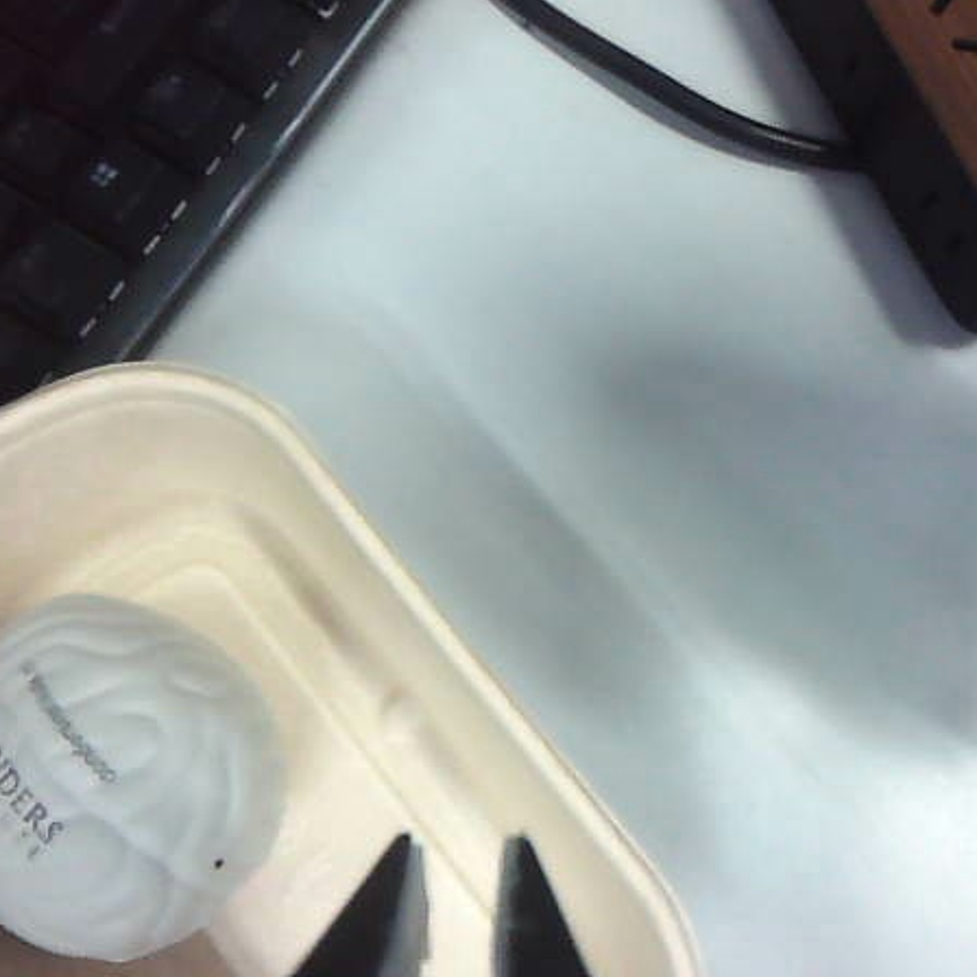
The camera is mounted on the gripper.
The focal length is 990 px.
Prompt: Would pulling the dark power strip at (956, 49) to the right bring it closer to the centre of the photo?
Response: no

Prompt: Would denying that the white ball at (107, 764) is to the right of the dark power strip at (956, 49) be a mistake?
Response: no

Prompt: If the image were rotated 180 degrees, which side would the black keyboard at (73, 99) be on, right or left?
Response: right

